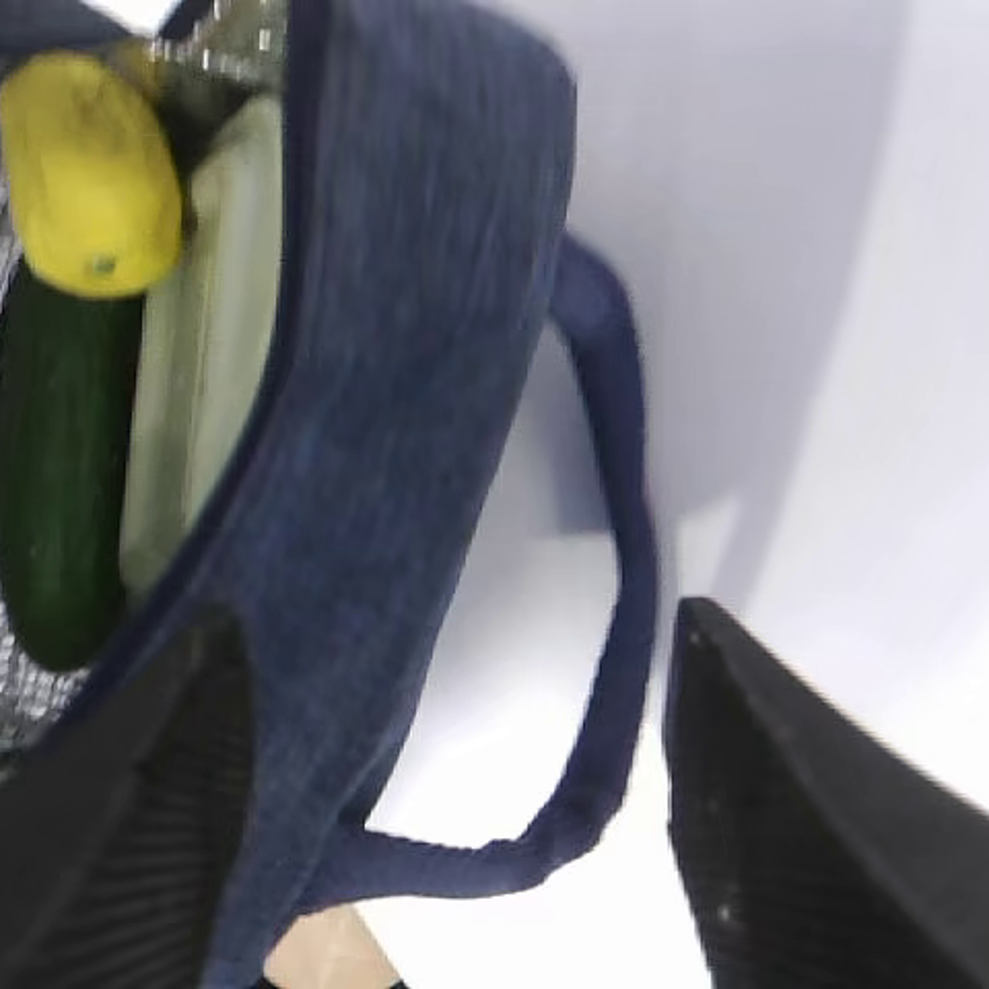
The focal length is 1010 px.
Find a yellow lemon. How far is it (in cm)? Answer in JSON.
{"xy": [97, 178], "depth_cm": 25.5}
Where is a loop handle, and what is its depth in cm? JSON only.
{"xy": [621, 536], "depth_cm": 24.7}
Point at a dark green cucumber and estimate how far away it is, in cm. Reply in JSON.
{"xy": [60, 485], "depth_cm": 30.4}
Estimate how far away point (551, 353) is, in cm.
26.4
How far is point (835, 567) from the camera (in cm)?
20.6
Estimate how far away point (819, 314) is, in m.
0.206
